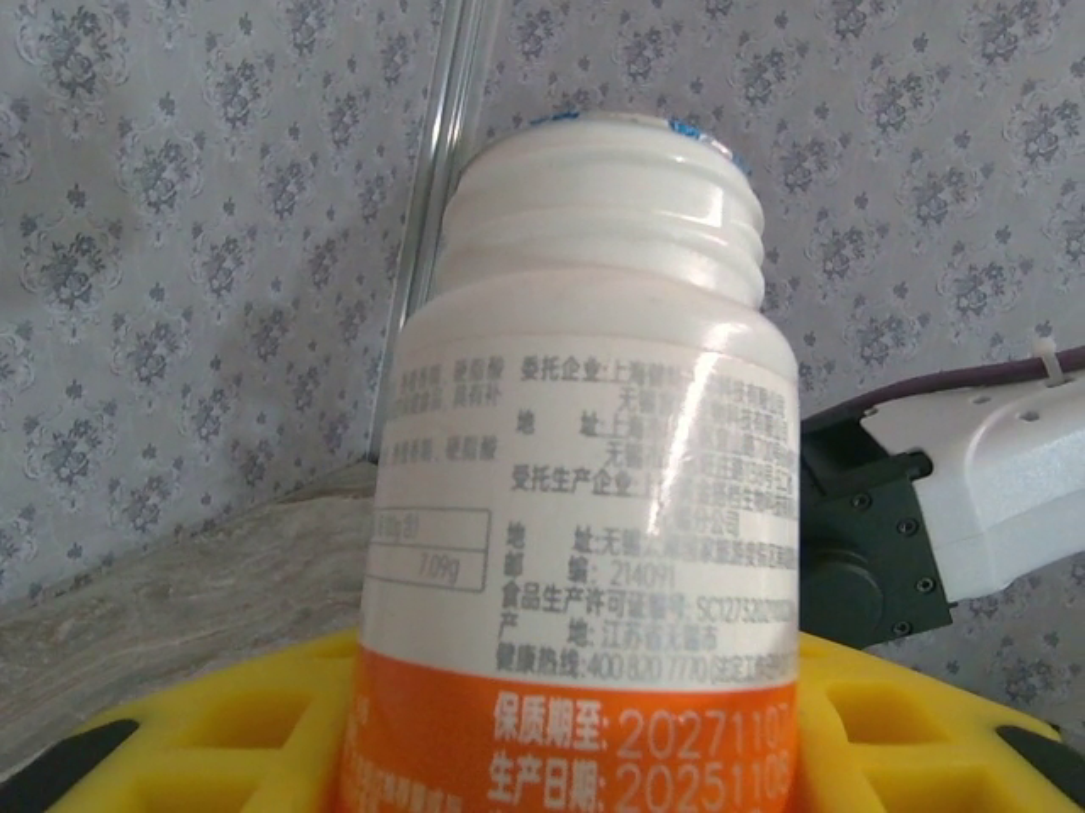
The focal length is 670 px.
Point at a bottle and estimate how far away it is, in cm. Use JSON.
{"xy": [585, 492], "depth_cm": 5.4}
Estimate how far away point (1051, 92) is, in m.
0.524
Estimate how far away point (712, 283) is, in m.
0.065
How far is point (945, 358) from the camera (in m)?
0.589
